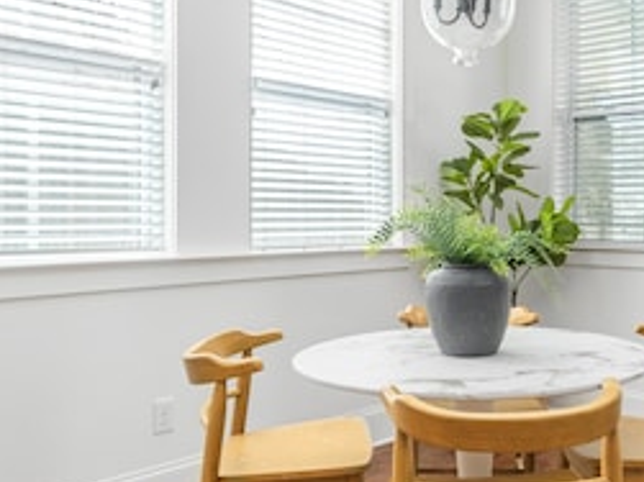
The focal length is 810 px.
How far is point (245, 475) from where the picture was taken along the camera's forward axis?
2049mm

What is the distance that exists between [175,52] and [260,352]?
1.23m

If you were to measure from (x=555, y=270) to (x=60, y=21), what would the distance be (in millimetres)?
2661

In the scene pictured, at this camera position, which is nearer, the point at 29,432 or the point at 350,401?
the point at 29,432

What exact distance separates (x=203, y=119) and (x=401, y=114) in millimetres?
1130

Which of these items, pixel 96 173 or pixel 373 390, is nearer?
pixel 373 390

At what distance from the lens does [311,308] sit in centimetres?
363

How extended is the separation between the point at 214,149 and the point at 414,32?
132 cm

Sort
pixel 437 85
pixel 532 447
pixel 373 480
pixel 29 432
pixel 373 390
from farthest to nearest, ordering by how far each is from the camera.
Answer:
1. pixel 437 85
2. pixel 373 480
3. pixel 29 432
4. pixel 373 390
5. pixel 532 447

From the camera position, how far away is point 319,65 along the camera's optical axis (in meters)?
3.70

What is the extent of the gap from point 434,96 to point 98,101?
1761 mm

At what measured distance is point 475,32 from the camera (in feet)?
7.68

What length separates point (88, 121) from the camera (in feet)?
9.90

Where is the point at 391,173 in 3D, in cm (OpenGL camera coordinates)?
(36, 34, -401)

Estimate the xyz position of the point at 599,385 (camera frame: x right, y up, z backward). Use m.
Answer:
(0.63, -0.33, -1.76)

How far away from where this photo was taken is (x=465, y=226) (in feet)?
7.12

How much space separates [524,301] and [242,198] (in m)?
1.88

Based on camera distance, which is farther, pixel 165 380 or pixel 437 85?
pixel 437 85

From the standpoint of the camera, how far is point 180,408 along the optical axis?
3.22m

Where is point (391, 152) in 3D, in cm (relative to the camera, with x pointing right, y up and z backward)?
(35, 44, -400)

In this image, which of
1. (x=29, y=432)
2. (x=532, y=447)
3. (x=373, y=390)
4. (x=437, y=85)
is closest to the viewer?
(x=532, y=447)

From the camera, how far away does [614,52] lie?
409cm

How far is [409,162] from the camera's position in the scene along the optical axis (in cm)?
403
